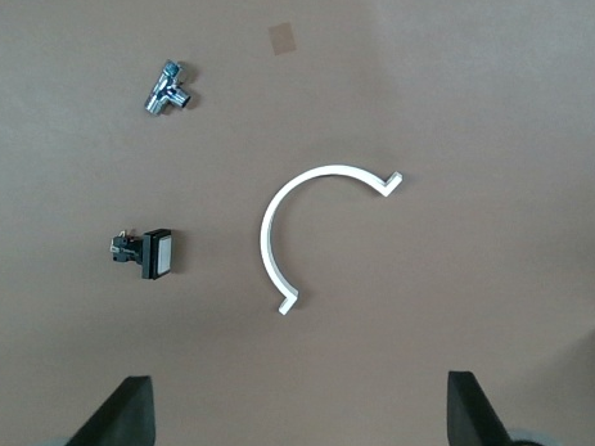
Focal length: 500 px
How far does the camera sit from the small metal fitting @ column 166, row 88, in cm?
Close to 52.2 cm.
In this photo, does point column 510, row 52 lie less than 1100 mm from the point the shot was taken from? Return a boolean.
True
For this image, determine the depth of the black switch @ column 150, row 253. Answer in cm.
I'd estimate 54.0 cm.
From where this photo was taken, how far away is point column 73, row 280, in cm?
Somewhere near 58.7 cm.
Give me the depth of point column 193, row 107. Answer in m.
Point column 193, row 107 sits about 0.539 m away.
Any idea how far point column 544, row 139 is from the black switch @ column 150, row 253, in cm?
roughly 43.7 cm
